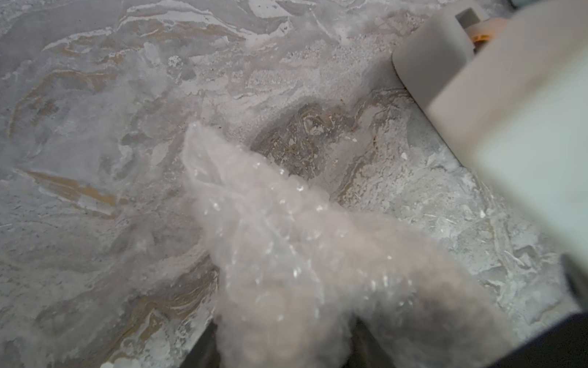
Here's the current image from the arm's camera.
Question: What's the camera depth reading for the point at (354, 147)?
Answer: 19.3 cm

Question: Compute the depth of the point at (248, 142) in camera coordinates.
Answer: 16.9 cm

Question: For my depth test, please say which of the point at (171, 9) and the point at (303, 40) is the farther object.
Answer: the point at (303, 40)

Question: What's the as-the-crow-flies distance from the point at (354, 147) to the point at (73, 9)?
Answer: 21.2 cm

Question: Is the point at (159, 232) out past 8 cm from the camera? Answer yes or no.
Answer: yes

Question: From where this photo was taken, how far away is the point at (170, 114)?
Answer: 15.8 cm

